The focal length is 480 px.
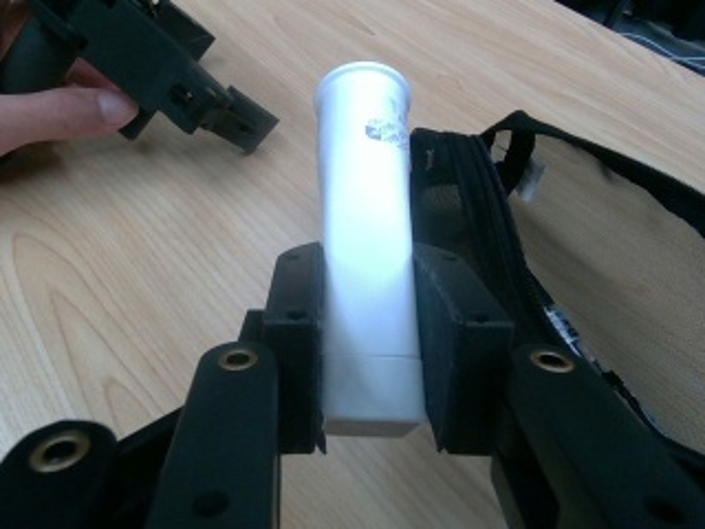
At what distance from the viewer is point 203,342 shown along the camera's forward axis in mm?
192

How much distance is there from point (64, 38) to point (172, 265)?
101mm

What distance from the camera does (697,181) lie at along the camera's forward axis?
1.031ft

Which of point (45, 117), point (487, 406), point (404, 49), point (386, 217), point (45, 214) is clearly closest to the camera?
point (487, 406)

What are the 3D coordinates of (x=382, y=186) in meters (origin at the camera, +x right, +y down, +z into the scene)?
(0.007, -0.019, 0.120)

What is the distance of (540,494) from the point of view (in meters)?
0.07

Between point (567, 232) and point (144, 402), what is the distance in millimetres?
211

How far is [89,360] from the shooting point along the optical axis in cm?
18.0

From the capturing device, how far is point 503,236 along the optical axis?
0.476 ft

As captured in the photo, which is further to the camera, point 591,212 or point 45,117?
point 591,212

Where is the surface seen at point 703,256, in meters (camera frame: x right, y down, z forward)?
(0.120, -0.003, 0.173)

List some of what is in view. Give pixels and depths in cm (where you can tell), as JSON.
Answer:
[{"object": "black mesh pouch", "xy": [646, 254]}, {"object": "white plastic tube", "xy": [364, 208], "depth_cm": 11.4}]

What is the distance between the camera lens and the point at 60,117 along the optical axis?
0.640 ft

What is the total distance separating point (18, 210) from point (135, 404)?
118 mm

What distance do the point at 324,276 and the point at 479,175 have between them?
9.1cm

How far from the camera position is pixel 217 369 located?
0.225 ft

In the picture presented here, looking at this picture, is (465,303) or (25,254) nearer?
(465,303)

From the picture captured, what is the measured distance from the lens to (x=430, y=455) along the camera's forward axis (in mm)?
181
